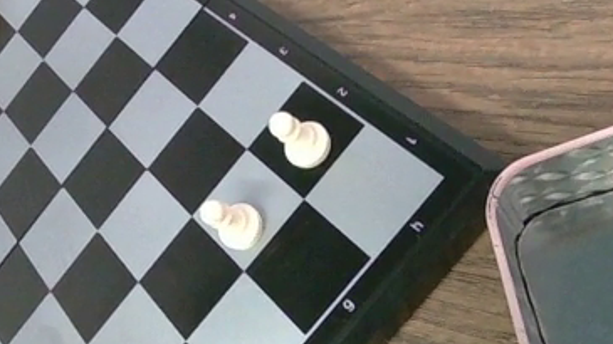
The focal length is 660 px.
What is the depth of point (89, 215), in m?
0.26
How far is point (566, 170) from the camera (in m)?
0.16
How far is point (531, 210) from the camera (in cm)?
18.5
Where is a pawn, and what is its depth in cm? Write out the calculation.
Pixel: (306, 138)
Edge pixels: (290, 162), (304, 121)
Size in the image = √((304 − 290)² + (162 − 121)²) = 43 px
Real size ≈ 1.5 cm
Depth = focal length × real size / size in the image = 660 × 1.5 / 43 = 23.0 cm
